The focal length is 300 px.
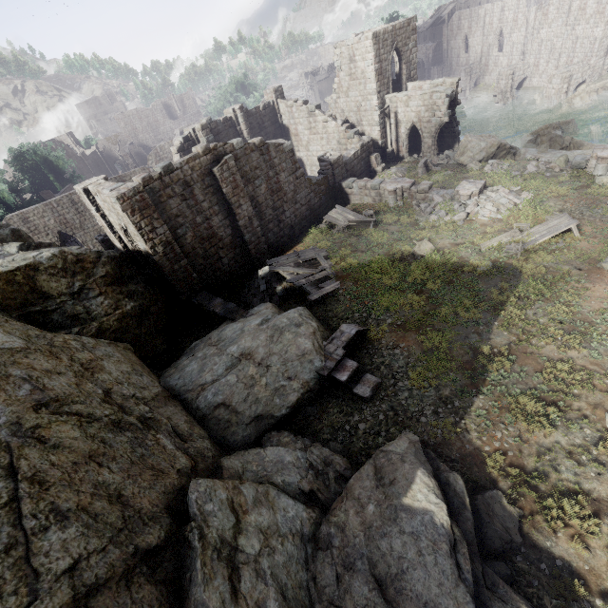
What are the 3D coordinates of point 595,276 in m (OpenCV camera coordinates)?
(10.84, -1.01, 11.31)

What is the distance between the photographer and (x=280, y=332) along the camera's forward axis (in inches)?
461

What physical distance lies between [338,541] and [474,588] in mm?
2505

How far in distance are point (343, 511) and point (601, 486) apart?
19.2ft

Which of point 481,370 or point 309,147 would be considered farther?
point 309,147

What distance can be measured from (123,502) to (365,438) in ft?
20.9

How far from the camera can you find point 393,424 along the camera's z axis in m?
9.36

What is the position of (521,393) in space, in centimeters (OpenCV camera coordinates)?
(632, 261, 885)

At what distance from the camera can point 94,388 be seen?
27.2ft

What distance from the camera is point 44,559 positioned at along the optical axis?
4.34 meters

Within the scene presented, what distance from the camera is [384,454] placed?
24.9ft

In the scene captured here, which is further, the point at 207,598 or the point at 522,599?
the point at 522,599

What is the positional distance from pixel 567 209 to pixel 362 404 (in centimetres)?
1442

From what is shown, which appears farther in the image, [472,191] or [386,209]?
[386,209]

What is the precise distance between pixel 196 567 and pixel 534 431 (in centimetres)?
852

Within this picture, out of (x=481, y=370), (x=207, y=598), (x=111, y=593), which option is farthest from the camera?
(x=481, y=370)

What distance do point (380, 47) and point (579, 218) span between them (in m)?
21.3

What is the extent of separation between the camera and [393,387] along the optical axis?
1034 cm

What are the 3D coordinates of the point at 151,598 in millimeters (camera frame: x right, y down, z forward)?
(-2343, 4519, 4672)

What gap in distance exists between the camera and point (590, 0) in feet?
107

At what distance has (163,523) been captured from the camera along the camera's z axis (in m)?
5.81

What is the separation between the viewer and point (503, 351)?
996cm

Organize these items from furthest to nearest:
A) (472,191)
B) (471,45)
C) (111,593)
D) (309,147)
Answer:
(471,45) > (309,147) > (472,191) > (111,593)
